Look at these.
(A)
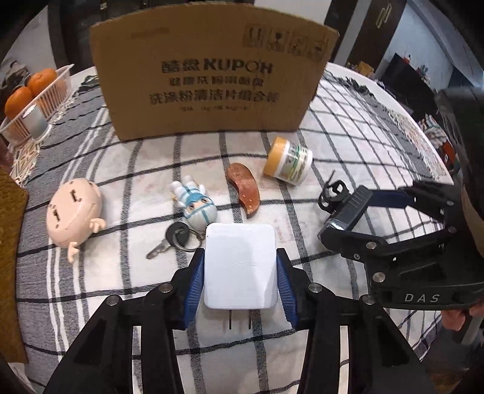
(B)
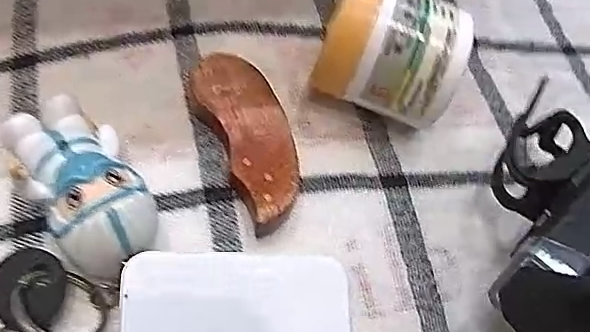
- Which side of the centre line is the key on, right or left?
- Left
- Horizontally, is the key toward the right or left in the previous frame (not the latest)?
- Left
